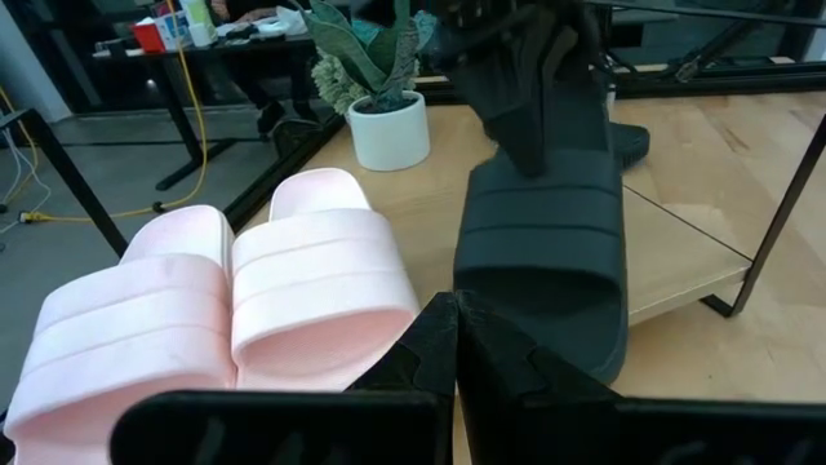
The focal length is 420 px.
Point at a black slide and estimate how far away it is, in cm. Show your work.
Position in the image: (540, 249)
Edges: (460, 233), (622, 233)
Size in pixels = 622 - 460 = 162 px
Actual size ≈ 8.2 cm
Distance from the camera = focal length * actual size / size in pixels = 420 * 8.2 / 162 = 21.3 cm
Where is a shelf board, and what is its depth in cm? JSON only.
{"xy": [684, 265], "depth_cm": 26.9}
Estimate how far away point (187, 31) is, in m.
2.181
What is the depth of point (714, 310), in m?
0.292
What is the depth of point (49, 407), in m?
0.186
